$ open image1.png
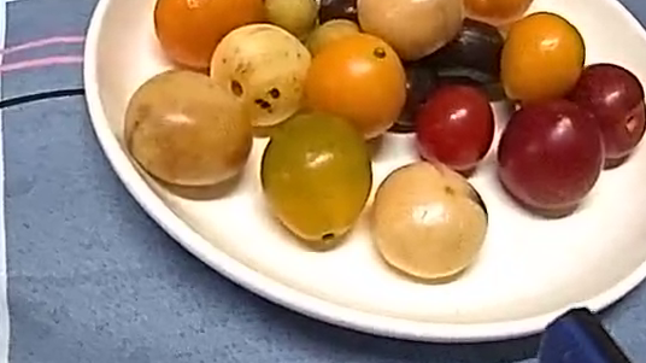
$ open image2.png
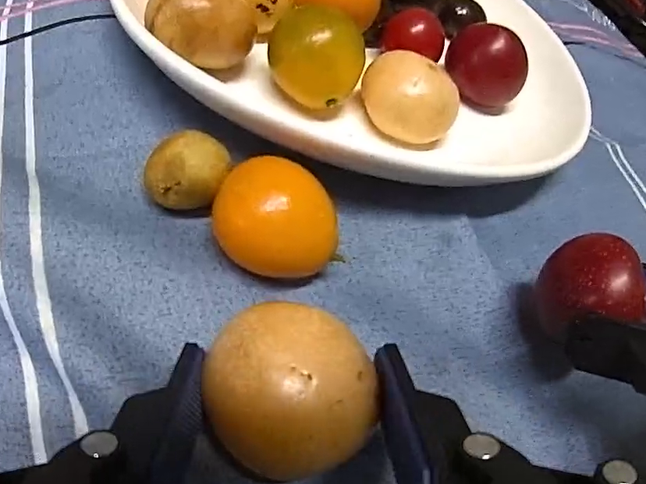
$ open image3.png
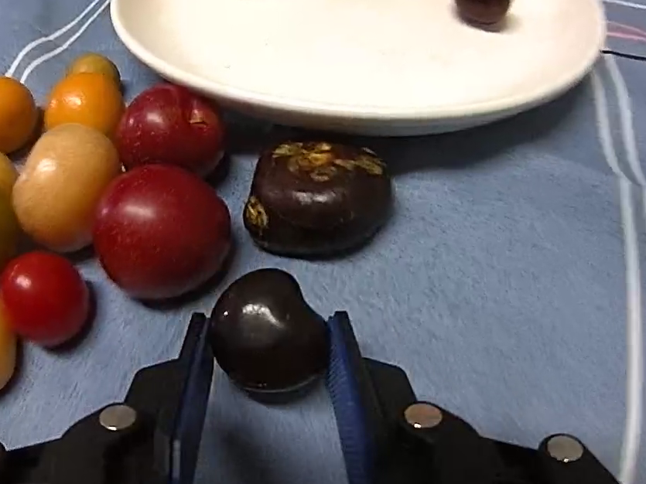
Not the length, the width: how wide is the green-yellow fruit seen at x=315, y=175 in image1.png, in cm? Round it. I'd put it at 4 centimetres.
